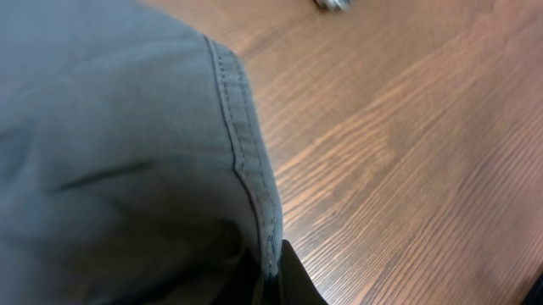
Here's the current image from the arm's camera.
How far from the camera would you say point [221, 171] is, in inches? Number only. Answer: 9.8
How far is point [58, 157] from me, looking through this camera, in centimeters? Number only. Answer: 21.7
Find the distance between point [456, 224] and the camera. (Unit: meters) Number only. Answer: 0.352
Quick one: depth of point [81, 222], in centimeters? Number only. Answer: 22.3
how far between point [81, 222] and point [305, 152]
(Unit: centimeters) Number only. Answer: 20.6
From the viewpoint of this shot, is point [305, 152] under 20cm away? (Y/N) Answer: N
